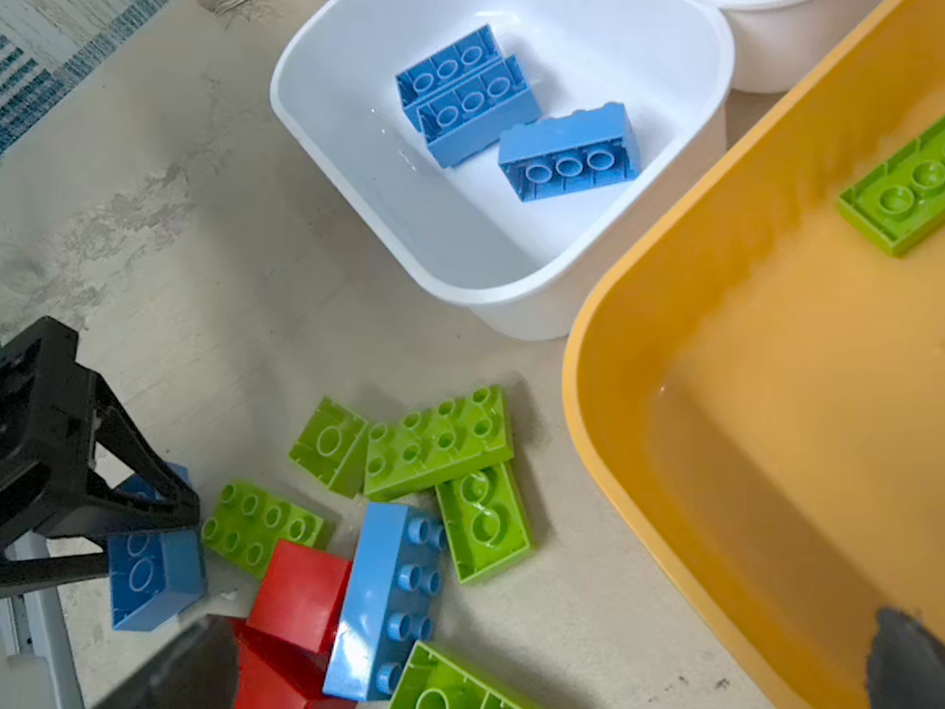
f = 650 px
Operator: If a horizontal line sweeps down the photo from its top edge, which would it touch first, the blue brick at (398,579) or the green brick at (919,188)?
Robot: the green brick
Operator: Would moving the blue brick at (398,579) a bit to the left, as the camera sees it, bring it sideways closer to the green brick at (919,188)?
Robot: no
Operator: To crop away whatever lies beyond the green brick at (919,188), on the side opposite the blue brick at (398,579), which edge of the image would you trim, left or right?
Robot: right
